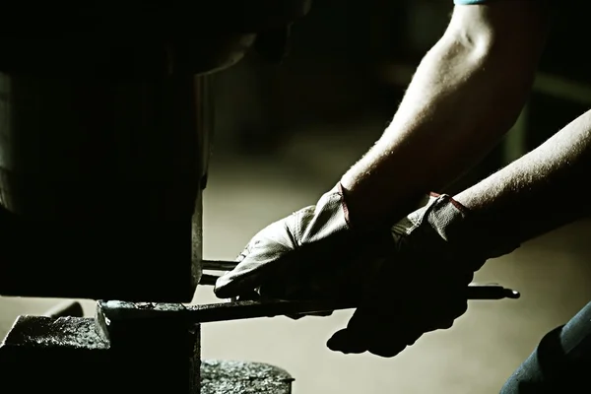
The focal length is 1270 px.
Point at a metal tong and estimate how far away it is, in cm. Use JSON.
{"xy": [287, 304], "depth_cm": 159.7}
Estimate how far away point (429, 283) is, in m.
1.64
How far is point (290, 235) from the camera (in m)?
1.68
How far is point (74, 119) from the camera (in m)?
1.41
